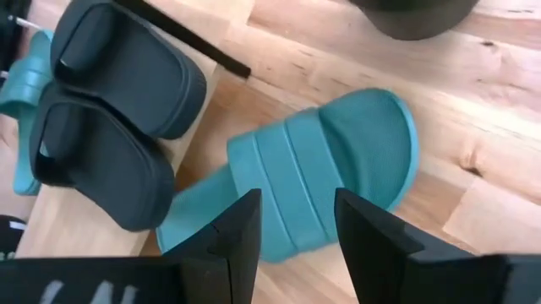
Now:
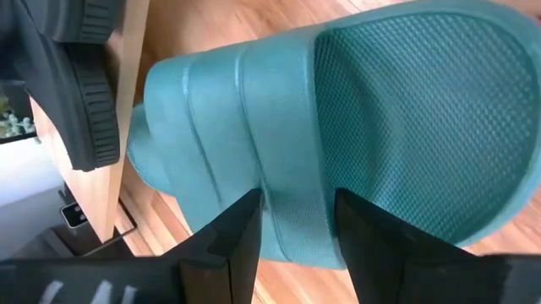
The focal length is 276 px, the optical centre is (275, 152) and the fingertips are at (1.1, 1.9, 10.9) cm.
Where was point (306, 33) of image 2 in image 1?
[312, 110]
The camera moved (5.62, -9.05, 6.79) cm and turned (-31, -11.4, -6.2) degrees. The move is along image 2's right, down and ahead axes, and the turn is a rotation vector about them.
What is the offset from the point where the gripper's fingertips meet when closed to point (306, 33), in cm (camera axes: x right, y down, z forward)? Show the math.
Same point in image 1: (312, 110)
Lens distortion: small
With the camera's turn undone = (312, 110) rotated by (31, 11.4, 6.2) degrees = (408, -76)
Disparity in y = -76 - 33 = -109 px
Pixels from centre = -76 - 152 = -228 px
Depth = (focal length · move down - pixels from centre · move ahead) / disparity = (276 · (-9.05) - (-228) · 6.79) / (-109) = (-2497.8 - (-1548.12)) / (-109) = -949.68 / (-109) = 8.7 cm
Right of the camera = (x - centre x) · depth / focal length = (306 - 275) · 8.7 / 276 = 1.0 cm
Down from the camera = (y - centre y) · depth / focal length = (33 - 152) · 8.7 / 276 = -3.8 cm
Offset = (right, down, depth) - fingertips = (1.0, -3.8, 8.7) - (1.1, 1.9, 10.9) = (-0.1, -5.7, -2.2) cm
Would the fingertips close on that exact spot? no
